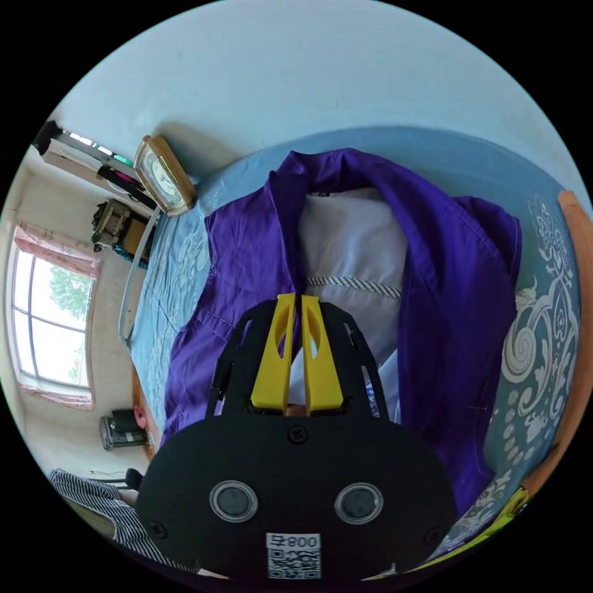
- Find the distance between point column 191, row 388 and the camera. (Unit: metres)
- roughly 0.314m
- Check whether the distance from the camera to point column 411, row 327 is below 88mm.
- no
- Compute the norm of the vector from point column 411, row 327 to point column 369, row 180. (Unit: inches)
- roughly 7.2in
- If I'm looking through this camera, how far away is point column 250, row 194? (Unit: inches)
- roughly 11.8in
